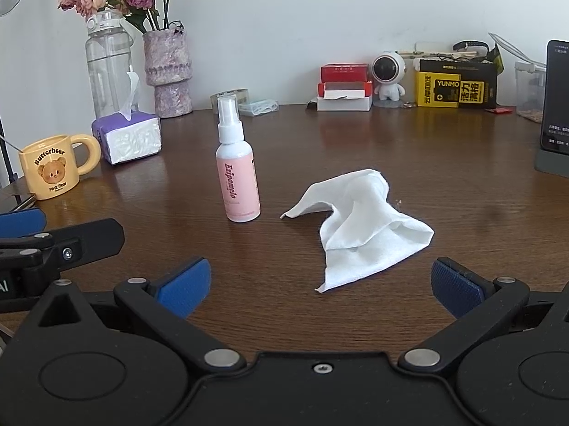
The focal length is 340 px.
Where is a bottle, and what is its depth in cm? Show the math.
Location: (235, 161)
Endpoints: (225, 95), (243, 221)
Apparent size = sqrt((243 - 225)^2 + (221 - 95)^2) = 127 px
Physical size ≈ 11.9 cm
Distance = focal length * physical size / apparent size = 340 * 11.9 / 127 = 31.9 cm
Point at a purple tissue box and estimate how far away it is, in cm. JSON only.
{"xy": [125, 140], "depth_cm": 49.3}
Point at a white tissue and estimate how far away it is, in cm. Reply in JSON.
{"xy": [365, 237], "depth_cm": 26.1}
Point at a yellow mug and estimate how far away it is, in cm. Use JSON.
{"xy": [51, 171], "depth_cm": 38.3}
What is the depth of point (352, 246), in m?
0.26
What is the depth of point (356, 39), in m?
0.80
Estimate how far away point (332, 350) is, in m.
0.18
